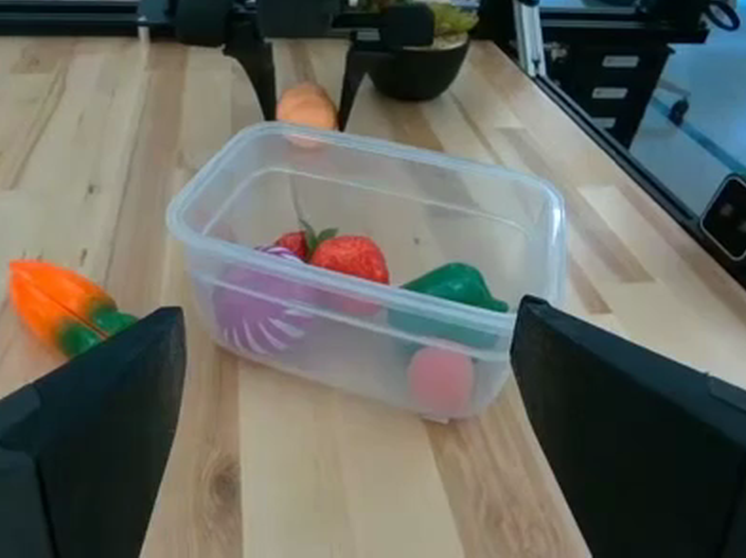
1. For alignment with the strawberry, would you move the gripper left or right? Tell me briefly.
Right for the strawberry.
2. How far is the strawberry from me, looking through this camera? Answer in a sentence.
Its depth is about 12.8 inches.
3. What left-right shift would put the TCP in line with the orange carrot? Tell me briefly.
From here, 4.8 inches to the left.
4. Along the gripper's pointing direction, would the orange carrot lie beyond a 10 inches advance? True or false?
False
